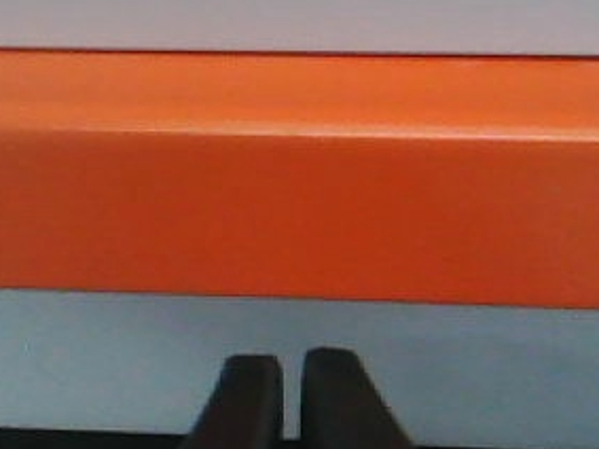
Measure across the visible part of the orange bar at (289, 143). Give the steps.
Physical size ≈ 3.2 cm
Opposite edges: (288, 294), (291, 57)
Size in pixels = √((291 - 288)² + (294 - 57)²) = 237 px
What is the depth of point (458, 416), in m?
0.18
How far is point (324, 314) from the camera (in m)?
0.17
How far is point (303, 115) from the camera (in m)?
0.13
